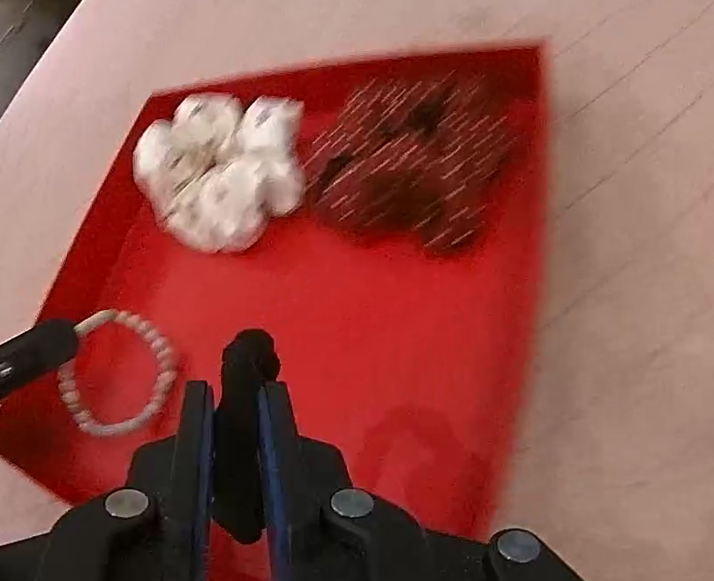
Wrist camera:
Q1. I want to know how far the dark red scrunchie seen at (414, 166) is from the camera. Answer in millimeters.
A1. Looks like 204 mm.

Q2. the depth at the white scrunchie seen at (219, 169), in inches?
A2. It's roughly 9.9 in from the lens.

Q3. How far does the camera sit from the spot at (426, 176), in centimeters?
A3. It's 20.3 cm away.

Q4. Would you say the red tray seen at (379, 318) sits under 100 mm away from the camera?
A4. no

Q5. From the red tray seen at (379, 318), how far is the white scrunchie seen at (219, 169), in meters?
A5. About 0.108 m, straight-line.

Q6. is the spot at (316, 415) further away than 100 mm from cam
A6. yes

